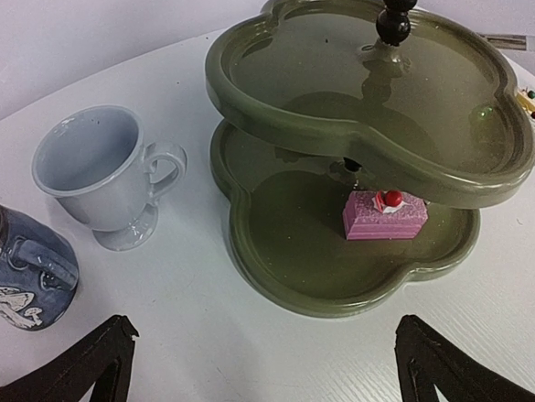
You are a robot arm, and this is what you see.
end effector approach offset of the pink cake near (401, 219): 13.6 centimetres.
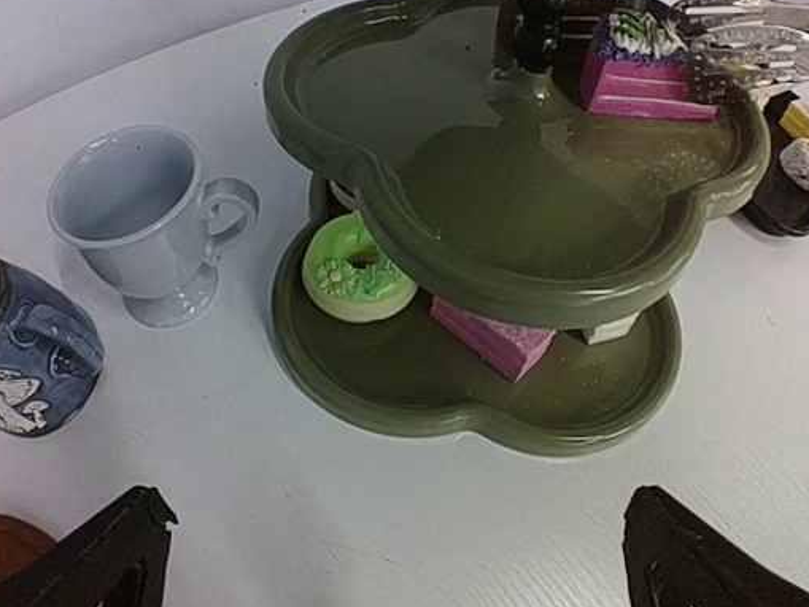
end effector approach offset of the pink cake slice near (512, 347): 16.6 centimetres.
